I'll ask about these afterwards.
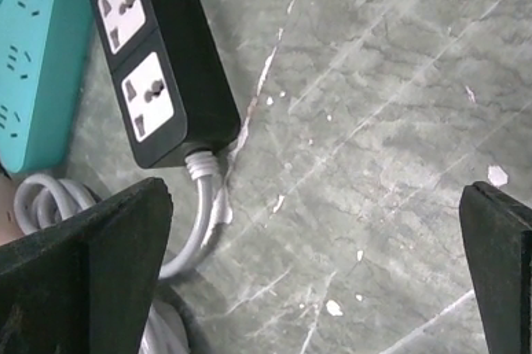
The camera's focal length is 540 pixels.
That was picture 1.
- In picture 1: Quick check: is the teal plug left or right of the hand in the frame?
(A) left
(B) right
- A
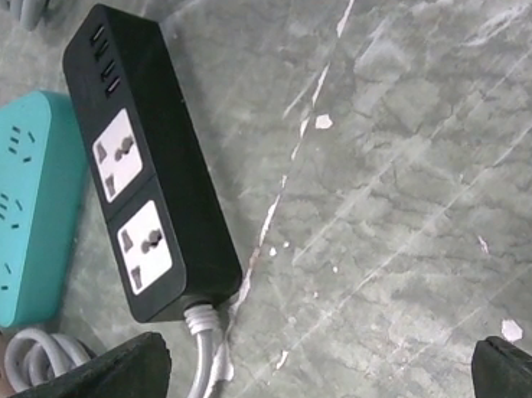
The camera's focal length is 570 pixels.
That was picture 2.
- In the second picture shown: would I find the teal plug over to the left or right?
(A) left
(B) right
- A
